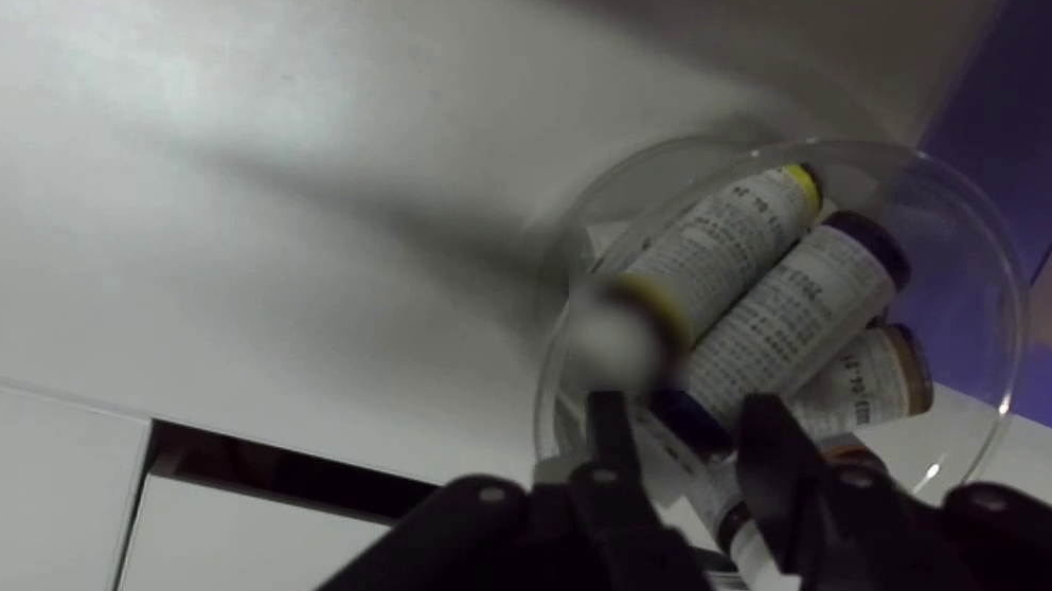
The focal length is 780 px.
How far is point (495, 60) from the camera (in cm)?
20.3
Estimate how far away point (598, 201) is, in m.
0.223
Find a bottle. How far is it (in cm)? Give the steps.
Pixel: (658, 303)
Opposite edges: (661, 236), (720, 315)
Size in the image = sqrt((720 - 661)^2 + (315 - 236)^2) = 99 px
Real size ≈ 2.3 cm
Depth = focal length * real size / size in the image = 780 * 2.3 / 99 = 18.1 cm
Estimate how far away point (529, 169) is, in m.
0.216
